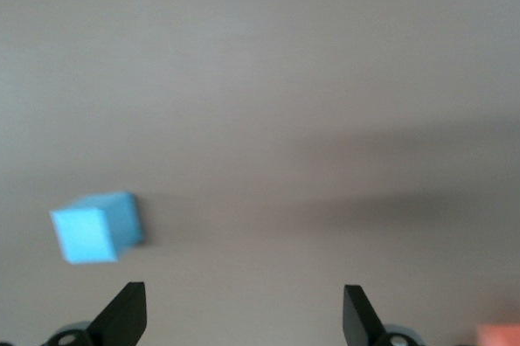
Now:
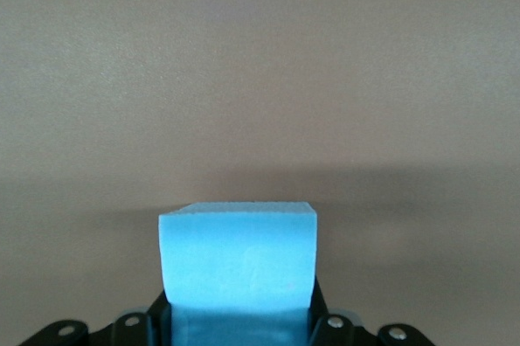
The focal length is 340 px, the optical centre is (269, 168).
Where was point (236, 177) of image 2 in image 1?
[509, 110]
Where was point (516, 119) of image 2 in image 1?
out of view
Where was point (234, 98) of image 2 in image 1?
[510, 67]
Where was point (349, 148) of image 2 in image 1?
out of view
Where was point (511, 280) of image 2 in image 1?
out of view
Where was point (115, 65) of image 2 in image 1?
[444, 58]
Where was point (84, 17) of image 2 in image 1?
[428, 35]
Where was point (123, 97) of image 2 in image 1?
[448, 74]
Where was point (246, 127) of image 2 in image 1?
[516, 82]
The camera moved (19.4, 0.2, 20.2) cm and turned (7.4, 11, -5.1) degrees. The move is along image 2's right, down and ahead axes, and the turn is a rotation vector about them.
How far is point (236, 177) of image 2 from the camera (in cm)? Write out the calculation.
Same point in image 1: (509, 110)
Lens distortion: small
Corrected for the turn = (509, 110) rotated by (-7.4, -11, 5.1) degrees = (422, 175)
Shift in x = 422 - 236 = 186 px
Pixels from centre = 422 - 269 = 153 px
Depth = (focal length * move right - pixels from centre * move ahead) / shift = (340 * 19.4 - 153 * 20.2) / 186 = (6596 - 3090.6) / 186 = 3505.4 / 186 = 18.8 cm
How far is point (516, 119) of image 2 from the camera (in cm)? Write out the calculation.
Same point in image 1: out of view, so can't triangulate
Depth ≈ 18.7 cm
